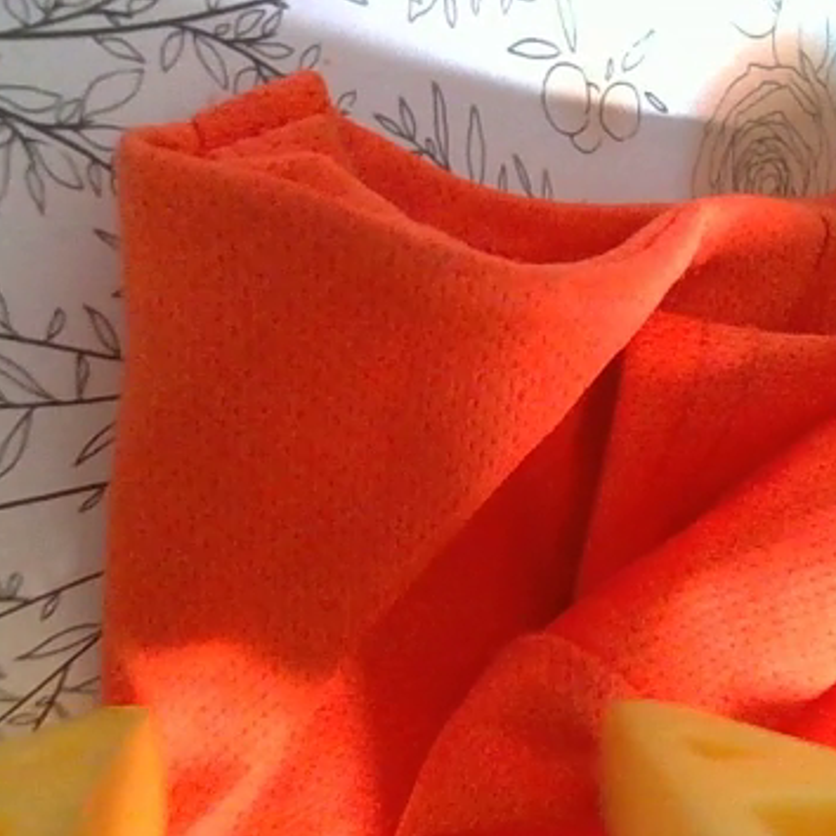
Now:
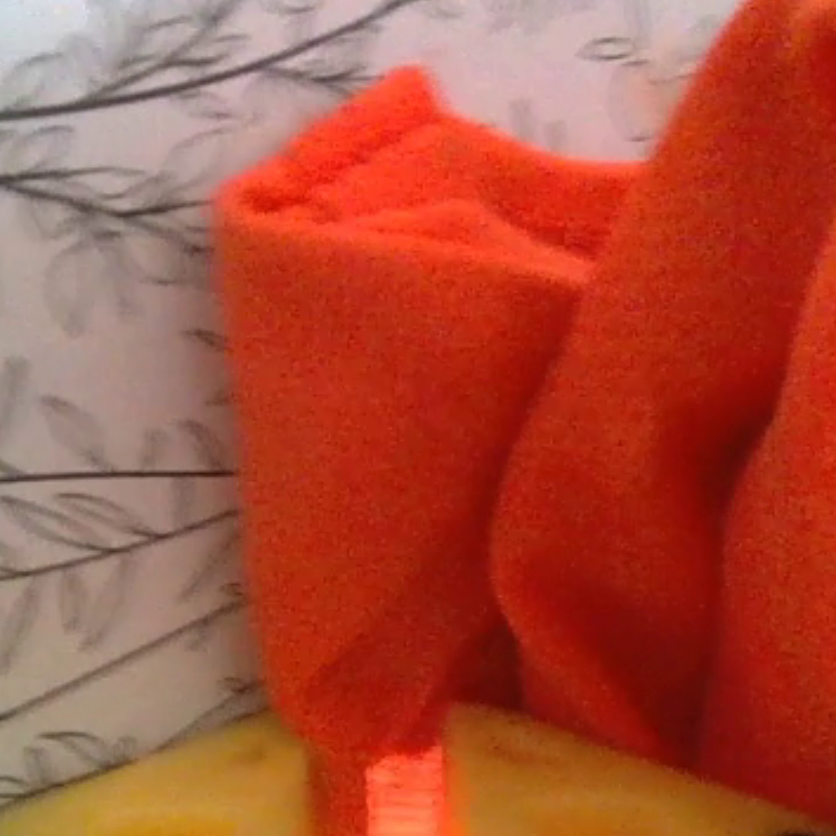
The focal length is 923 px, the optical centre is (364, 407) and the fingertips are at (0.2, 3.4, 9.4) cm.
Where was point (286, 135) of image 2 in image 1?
[191, 94]
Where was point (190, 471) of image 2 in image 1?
[86, 350]
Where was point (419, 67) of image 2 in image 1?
[315, 66]
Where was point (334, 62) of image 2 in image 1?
[244, 29]
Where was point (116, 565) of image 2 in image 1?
[18, 418]
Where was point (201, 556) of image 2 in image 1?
[94, 428]
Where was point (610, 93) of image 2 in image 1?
[530, 87]
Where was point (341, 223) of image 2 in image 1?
[223, 161]
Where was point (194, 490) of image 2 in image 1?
[90, 368]
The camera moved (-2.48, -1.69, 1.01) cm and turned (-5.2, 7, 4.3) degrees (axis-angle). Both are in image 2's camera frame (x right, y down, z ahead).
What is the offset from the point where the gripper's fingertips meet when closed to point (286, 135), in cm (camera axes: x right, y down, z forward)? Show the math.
Same point in image 1: (191, 94)
Lens distortion: small
Corrected for the turn = (191, 94) rotated by (5.2, -7, -4.3) degrees = (34, 4)
Parallax in x = 34 - 286 = -252 px
Pixels from centre = 34 - 364 = -330 px
Depth = (focal length · move right - pixels from centre · move ahead) / parallax = (923 · (-2.48) - (-330) · 1.01) / (-252) = (-2289.04 - (-333.3)) / (-252) = -1955.74 / (-252) = 7.8 cm
Right of the camera = (x - centre x) · depth / focal length = (286 - 364) · 7.8 / 923 = -0.7 cm
Down from the camera = (y - centre y) · depth / focal length = (135 - 407) · 7.8 / 923 = -2.3 cm
From the fingertips = (right, down, depth) - fingertips = (-0.7, -2.3, 7.8) - (0.2, 3.4, 9.4) = (-0.9, -5.7, -1.6) cm
Between the fingers? no
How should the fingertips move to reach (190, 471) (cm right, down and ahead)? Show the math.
Same point in image 1: (86, 350)
Lens distortion: small
Corrected for the turn = (86, 350) rotated by (5.2, -7, -4.3) degrees = (-53, 287)
Parallax in x = -53 - 190 = -243 px
Pixels from centre = -53 - 364 = -417 px
Depth = (focal length · move right - pixels from centre · move ahead) / parallax = (923 · (-2.48) - (-417) · 1.01) / (-243) = (-2289.04 - (-421.17)) / (-243) = -1867.87 / (-243) = 7.7 cm
Right of the camera = (x - centre x) · depth / focal length = (190 - 364) · 7.7 / 923 = -1.5 cm
Down from the camera = (y - centre y) · depth / focal length = (471 - 407) · 7.7 / 923 = 0.5 cm
From the fingertips = (right, down, depth) - fingertips = (-1.5, 0.5, 7.7) - (0.2, 3.4, 9.4) = (-1.7, -2.9, -1.7) cm
Between the fingers? no
